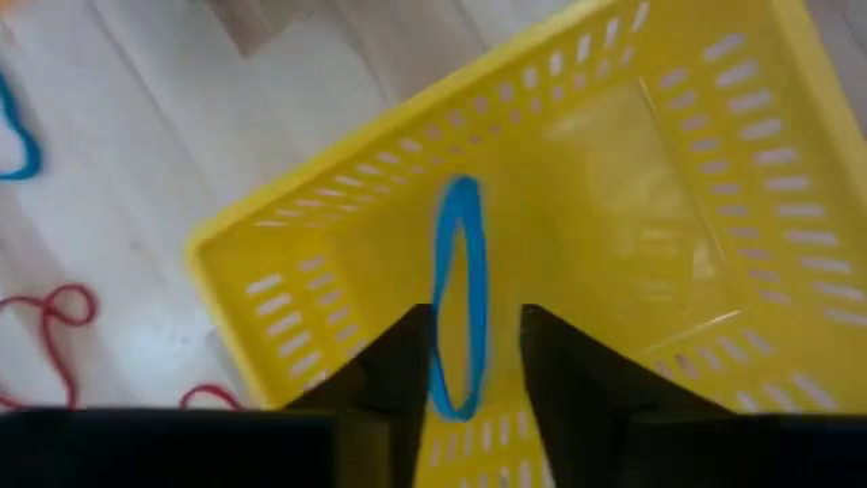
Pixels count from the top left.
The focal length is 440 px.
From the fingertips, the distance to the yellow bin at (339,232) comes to 7.8 centimetres.
